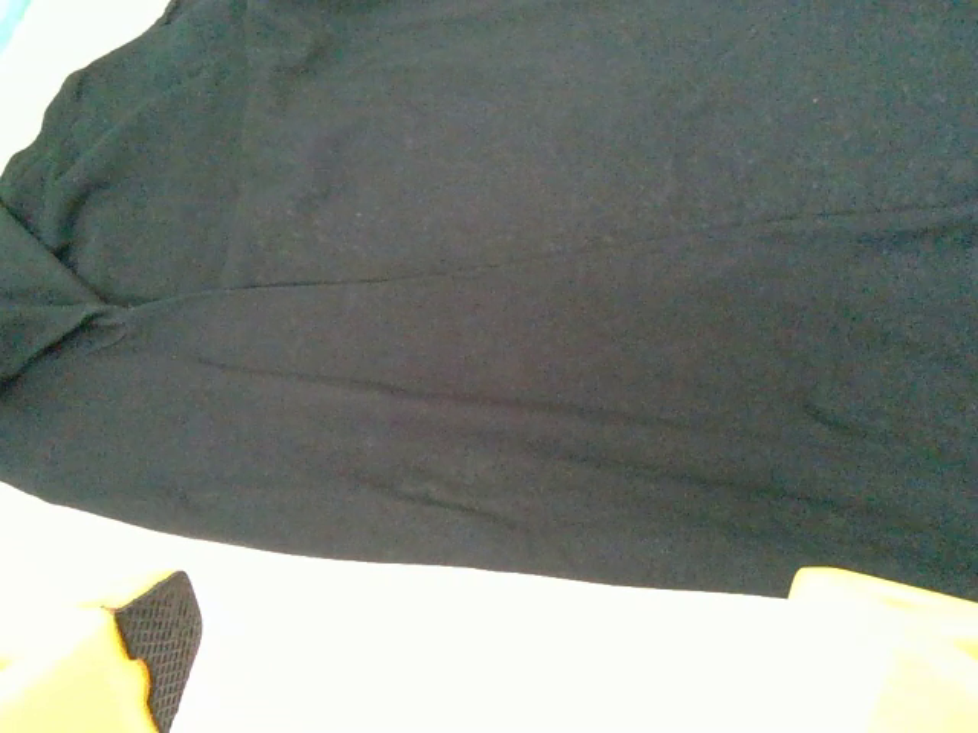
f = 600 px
how far ahead along the gripper direction is the t-shirt at x=505, y=292
Measure in millimeters.
about 203 millimeters

lateral delta fingertips to the t-shirt at x=505, y=292
Measure in millimeters.
8 millimeters to the right

